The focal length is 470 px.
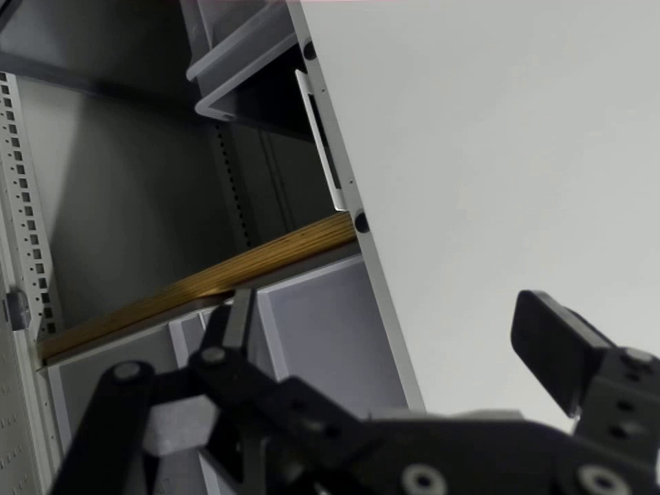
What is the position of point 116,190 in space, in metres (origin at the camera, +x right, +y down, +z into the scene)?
(-0.446, -0.119, 0.949)

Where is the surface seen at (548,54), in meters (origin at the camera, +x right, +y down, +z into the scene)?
(0.123, -0.110, 0.279)

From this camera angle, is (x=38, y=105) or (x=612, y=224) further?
(x=38, y=105)

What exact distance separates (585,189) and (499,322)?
0.090m

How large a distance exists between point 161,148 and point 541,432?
1131 millimetres

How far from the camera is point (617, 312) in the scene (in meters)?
0.268

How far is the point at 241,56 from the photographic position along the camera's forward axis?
1.587ft

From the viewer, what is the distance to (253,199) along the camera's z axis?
1.261 metres

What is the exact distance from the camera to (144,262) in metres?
0.951

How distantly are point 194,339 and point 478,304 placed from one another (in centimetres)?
31.1

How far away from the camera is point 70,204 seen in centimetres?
84.9

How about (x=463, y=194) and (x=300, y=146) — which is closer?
(x=463, y=194)

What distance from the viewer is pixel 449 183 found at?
31.1cm

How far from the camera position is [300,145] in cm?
118.7

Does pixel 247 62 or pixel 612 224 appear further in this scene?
pixel 247 62

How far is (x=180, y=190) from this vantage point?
1.102 meters

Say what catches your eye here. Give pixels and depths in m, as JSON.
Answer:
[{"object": "grey cabinet door", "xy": [517, 152], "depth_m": 0.290}, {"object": "wood-edged shelf", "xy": [270, 260], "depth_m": 0.443}]

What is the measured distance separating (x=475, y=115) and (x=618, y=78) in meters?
0.073
